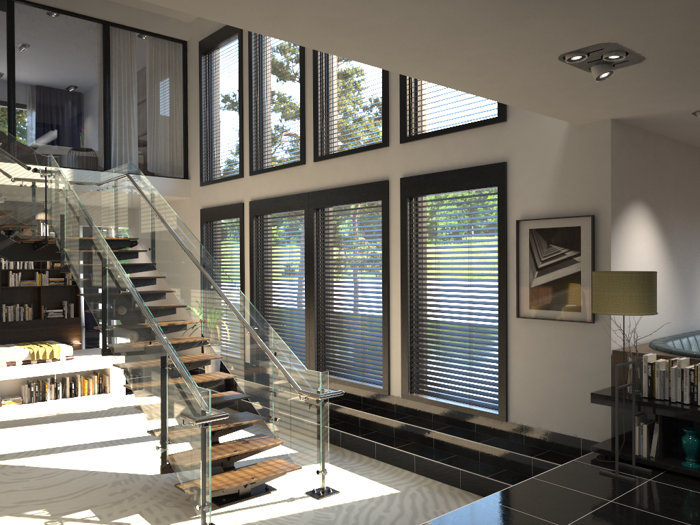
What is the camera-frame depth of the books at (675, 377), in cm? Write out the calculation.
Edge pixels: (675, 357), (673, 403)
Real size across the view ~ 33.7 cm
Apparent size = sqrt((675 - 673)**2 + (403 - 357)**2) = 46 px
Focal length ~ 610 px
Distance = focal length * real size / apparent size = 610 * 33.7 / 46 = 446.9 cm
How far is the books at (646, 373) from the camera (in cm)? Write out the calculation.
Edge pixels: (650, 352), (645, 397)
Real size across the view ~ 34.2 cm
Apparent size = sqrt((650 - 645)**2 + (397 - 352)**2) = 45 px
Distance = focal length * real size / apparent size = 610 * 34.2 / 45 = 463.6 cm
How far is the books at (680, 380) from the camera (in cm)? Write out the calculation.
Edge pixels: (685, 357), (677, 402)
Real size across the view ~ 33.3 cm
Apparent size = sqrt((685 - 677)**2 + (402 - 357)**2) = 46 px
Distance = focal length * real size / apparent size = 610 * 33.3 / 46 = 441.6 cm
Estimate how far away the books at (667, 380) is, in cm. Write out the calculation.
Edge pixels: (667, 359), (667, 400)
Real size across the view ~ 30.1 cm
Apparent size = 400 - 359 = 41 px
Distance = focal length * real size / apparent size = 610 * 30.1 / 41 = 447.8 cm
